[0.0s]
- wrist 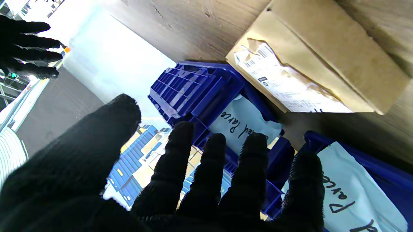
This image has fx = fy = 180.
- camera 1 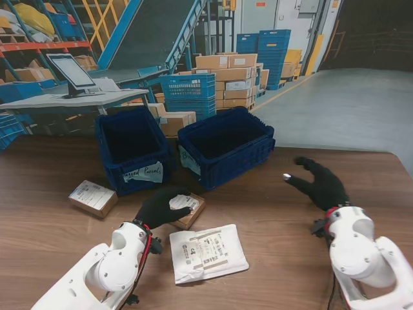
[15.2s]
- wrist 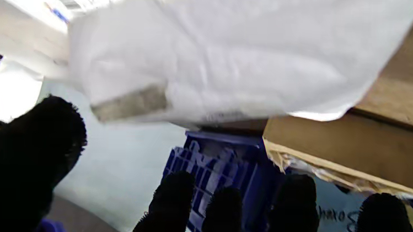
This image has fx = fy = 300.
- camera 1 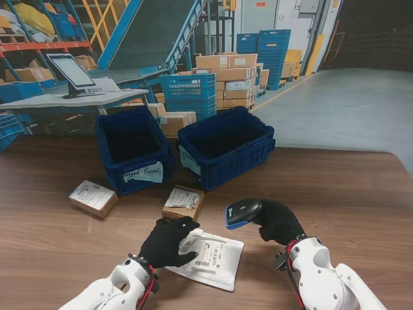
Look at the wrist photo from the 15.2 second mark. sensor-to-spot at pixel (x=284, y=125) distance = 198 millimetres
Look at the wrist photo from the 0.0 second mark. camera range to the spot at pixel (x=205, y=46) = 314 millimetres
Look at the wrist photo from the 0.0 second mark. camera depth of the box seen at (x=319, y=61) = 113 millimetres
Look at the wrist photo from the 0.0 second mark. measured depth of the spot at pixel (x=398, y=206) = 178 millimetres
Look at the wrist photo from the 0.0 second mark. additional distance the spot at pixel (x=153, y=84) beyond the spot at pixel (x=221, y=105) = 222 millimetres
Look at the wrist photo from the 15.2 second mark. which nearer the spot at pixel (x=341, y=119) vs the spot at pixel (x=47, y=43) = The spot at pixel (x=341, y=119)
